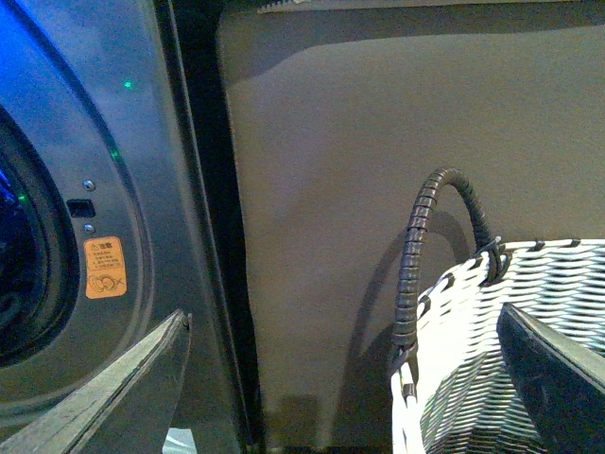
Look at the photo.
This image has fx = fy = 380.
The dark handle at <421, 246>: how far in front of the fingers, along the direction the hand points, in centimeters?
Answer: I'd say 9.3 centimeters.
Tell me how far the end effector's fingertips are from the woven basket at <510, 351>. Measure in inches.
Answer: I estimate 1.7 inches.
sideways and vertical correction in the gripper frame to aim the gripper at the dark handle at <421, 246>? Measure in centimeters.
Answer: It's 5.5 centimeters right and 3.7 centimeters down.
